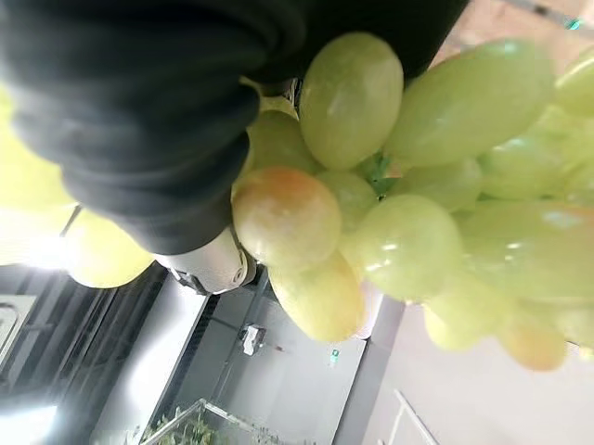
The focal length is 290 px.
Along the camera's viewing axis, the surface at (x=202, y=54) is 4.6 cm out.
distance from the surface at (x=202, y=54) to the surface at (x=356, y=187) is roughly 5.3 cm
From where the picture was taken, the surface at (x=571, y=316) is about 7.3 cm away.
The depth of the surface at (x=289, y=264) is 7.6 cm.
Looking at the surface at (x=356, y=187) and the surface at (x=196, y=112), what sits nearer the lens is the surface at (x=196, y=112).
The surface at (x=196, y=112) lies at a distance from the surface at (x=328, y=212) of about 3.8 cm.
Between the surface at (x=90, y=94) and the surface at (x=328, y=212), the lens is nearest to the surface at (x=90, y=94).
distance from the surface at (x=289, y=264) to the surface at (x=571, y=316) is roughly 7.2 cm
